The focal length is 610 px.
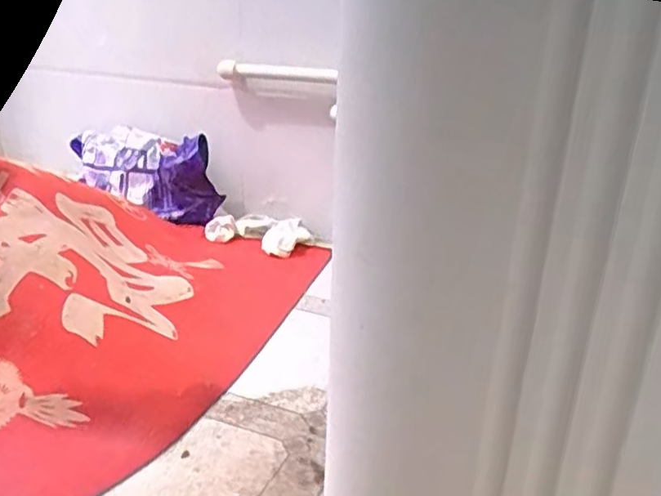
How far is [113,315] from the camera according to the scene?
761 mm

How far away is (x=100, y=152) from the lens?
1372 mm

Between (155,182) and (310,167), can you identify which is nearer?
(310,167)

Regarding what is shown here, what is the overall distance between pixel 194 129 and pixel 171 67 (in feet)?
0.512

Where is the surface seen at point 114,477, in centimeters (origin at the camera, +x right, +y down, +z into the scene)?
(-22.6, 24.0, 63.4)

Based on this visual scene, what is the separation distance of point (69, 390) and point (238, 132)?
0.758 m

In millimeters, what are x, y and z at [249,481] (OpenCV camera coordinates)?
(-85, 244, 633)

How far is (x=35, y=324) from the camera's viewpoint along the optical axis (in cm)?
75.3

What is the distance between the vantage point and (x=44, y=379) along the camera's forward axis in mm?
723

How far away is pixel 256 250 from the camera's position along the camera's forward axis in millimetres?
1211

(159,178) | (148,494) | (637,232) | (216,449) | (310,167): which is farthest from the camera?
(159,178)

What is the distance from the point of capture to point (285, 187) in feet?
4.233

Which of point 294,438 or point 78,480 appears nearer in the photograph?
point 78,480

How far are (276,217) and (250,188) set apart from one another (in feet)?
0.318

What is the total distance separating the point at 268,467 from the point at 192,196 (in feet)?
2.523

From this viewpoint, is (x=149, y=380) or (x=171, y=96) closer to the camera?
(x=149, y=380)

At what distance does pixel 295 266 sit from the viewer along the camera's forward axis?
115.3cm

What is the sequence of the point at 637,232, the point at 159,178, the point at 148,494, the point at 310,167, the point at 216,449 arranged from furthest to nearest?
1. the point at 159,178
2. the point at 310,167
3. the point at 216,449
4. the point at 148,494
5. the point at 637,232

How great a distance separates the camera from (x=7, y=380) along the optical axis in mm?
729

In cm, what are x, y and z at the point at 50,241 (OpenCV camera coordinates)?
(-37.9, -0.9, 81.8)

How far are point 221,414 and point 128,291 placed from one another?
24.3 centimetres

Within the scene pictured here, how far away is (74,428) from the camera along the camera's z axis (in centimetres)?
68.3

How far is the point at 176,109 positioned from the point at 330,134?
0.444 metres
